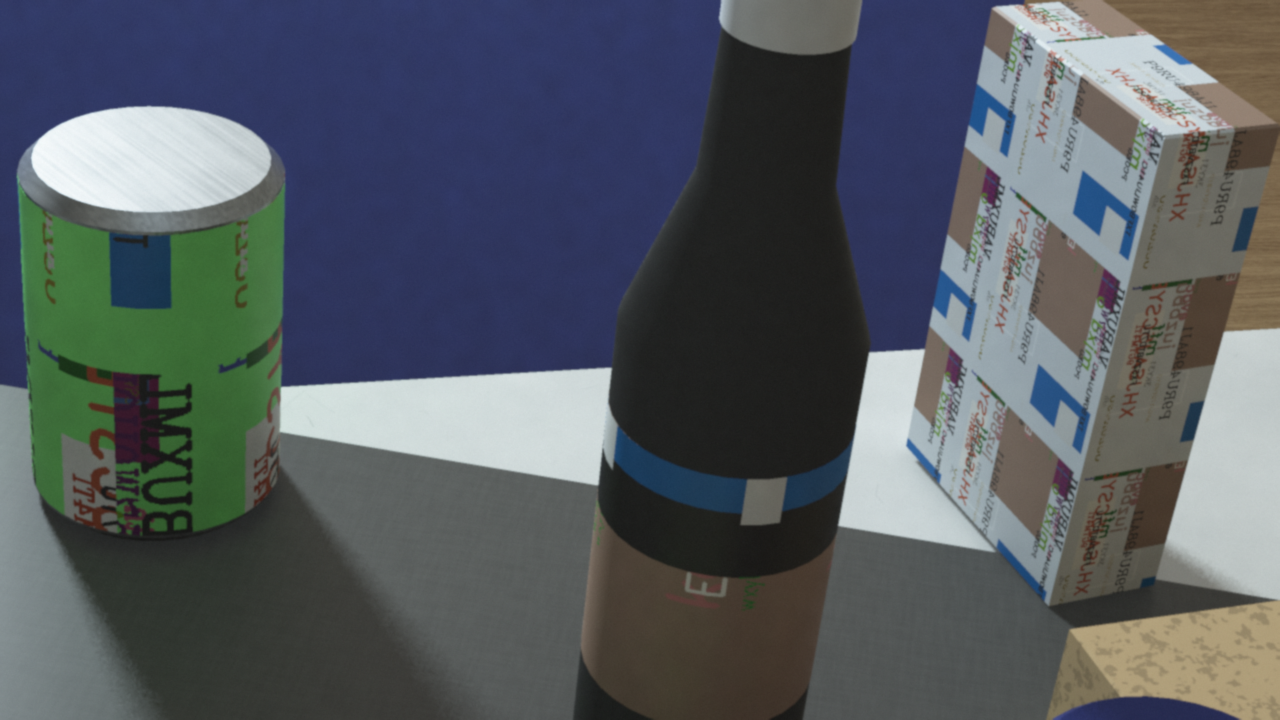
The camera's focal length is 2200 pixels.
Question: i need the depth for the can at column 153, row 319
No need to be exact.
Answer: 61 cm

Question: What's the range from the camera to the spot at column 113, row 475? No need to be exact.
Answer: 63 cm

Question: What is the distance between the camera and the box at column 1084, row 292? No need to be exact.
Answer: 63 cm

